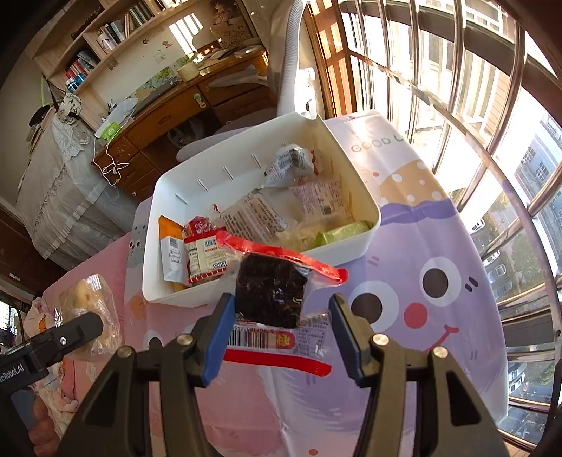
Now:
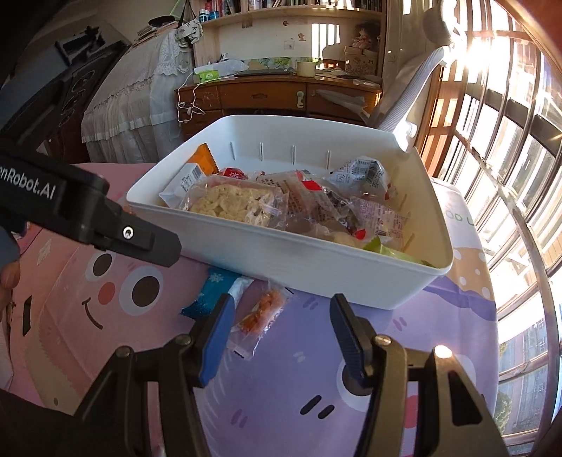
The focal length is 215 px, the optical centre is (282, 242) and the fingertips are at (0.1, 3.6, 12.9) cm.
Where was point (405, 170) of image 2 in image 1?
[320, 135]
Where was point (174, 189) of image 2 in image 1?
[170, 267]
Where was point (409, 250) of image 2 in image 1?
[353, 208]
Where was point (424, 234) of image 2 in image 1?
[355, 191]
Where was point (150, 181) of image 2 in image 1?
[149, 273]
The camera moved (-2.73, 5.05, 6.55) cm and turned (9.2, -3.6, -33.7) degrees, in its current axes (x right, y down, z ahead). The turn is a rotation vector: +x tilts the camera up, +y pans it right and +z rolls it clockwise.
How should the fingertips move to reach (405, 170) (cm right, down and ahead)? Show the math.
Same point in image 1: (320, 135)
Lens distortion: too large to triangulate
Depth: about 26.4 cm
Right of the camera: about 18.1 cm
Down from the camera: about -10.5 cm
From the fingertips = (right, down, depth) - fingertips = (18.1, -10.5, 26.4) - (0.1, 3.6, 12.9) = (18.0, -14.1, 13.5) cm
If I closed now, would that point be between the fingertips? no
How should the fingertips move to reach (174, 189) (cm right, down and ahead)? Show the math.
Same point in image 1: (170, 267)
Lens distortion: large, but it has little effect on this depth
Corrected for the turn = (170, 267) rotated by (-9.2, 3.6, 33.7) degrees = (180, 238)
Shift in y = 238 - 189 = 49 px
Pixels from centre = 238 - 242 = -4 px
Depth = (focal length * move down - pixels from centre * move ahead) / shift = (215 * 5.05 - (-4) * 6.55) / 49 = (1085.75 - (-26.2)) / 49 = 1111.95 / 49 = 22.7 cm
Right of the camera: about -12.8 cm
Down from the camera: about -6.2 cm
From the fingertips = (right, down, depth) - fingertips = (-12.8, -6.2, 22.7) - (0.1, 3.6, 12.9) = (-12.9, -9.8, 9.8) cm
If I closed now, would that point be between the fingertips? no
